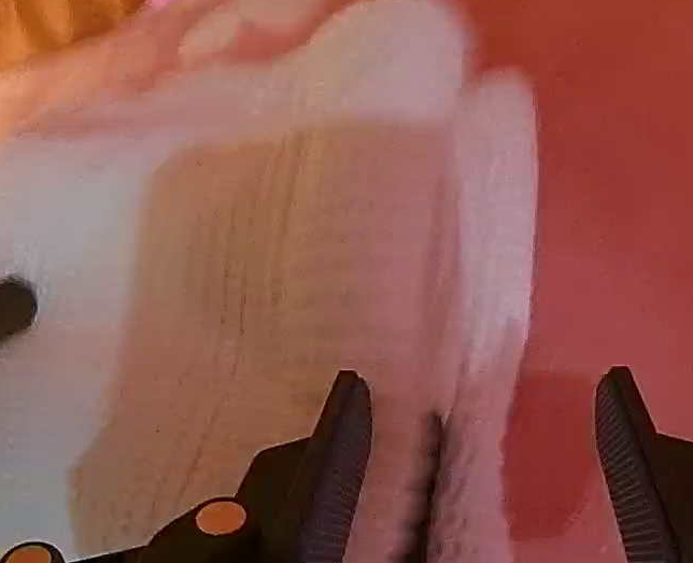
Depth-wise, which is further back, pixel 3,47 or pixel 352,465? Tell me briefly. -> Pixel 3,47 is deeper.
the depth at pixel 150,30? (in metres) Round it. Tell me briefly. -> About 0.42 metres from the camera.
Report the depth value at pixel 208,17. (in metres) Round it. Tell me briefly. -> Roughly 0.39 metres.
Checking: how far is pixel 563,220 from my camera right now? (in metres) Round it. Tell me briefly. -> 0.21 metres from the camera.
